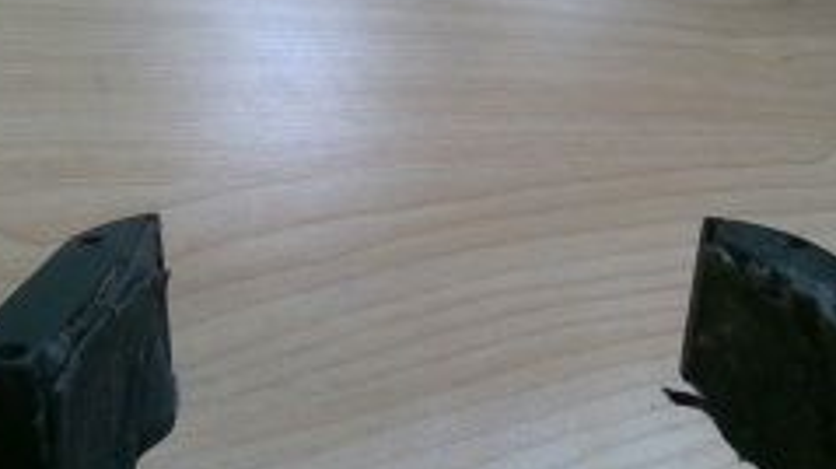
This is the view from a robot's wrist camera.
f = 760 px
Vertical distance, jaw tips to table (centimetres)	3.6
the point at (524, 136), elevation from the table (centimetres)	0.0
